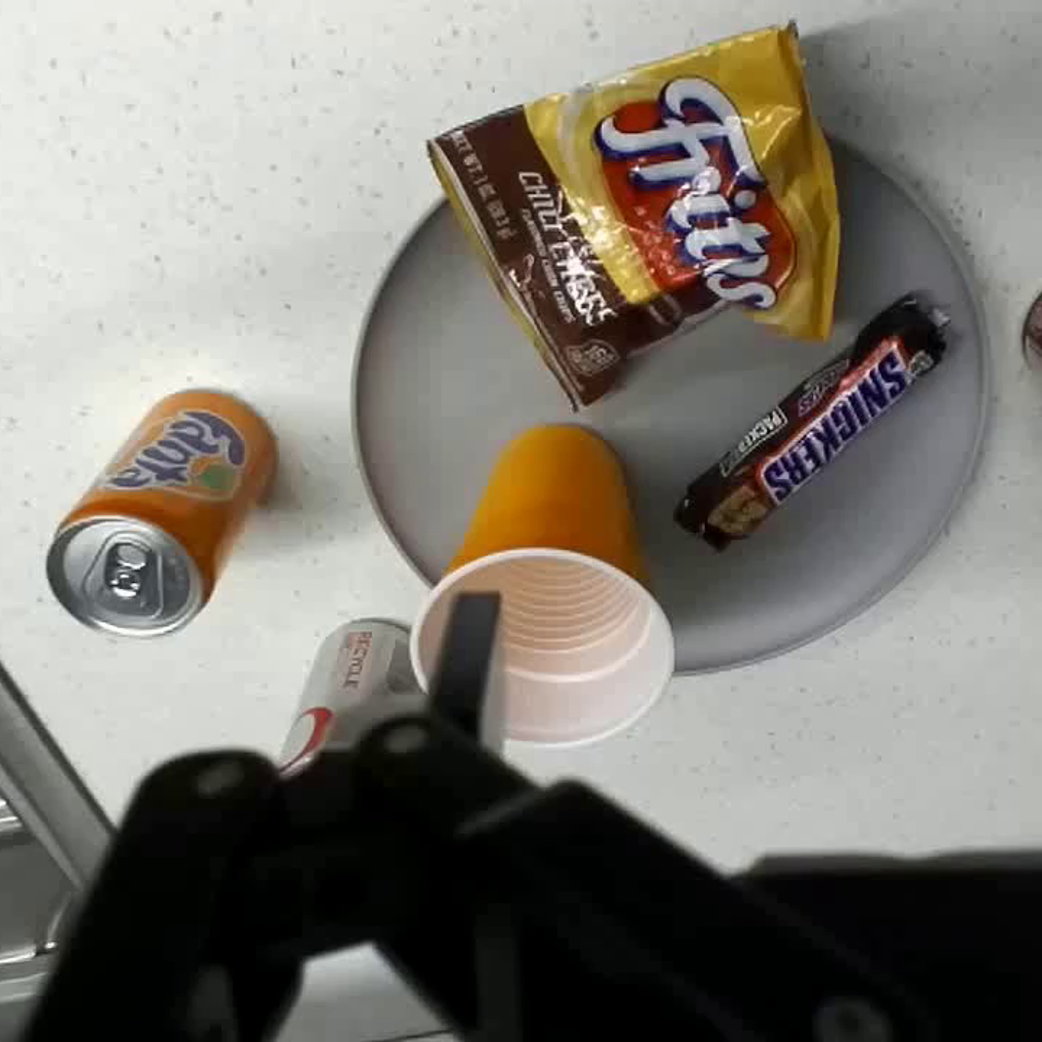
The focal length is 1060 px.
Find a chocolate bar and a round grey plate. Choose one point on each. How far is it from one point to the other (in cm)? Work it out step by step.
Chocolate bar: at (841, 400), depth: about 41.8 cm
Round grey plate: at (455, 385), depth: about 44.6 cm
Gap across the image: about 15.7 cm
Depth gap = 44.6 - 41.8 = 2.8 cm
Total distance = sqrt(gap across the image^2 + depth gap^2) = sqrt(15.7^2 + 2.8^2) = 15.9 cm
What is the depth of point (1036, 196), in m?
0.41
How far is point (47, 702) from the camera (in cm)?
53.7
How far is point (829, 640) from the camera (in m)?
0.52
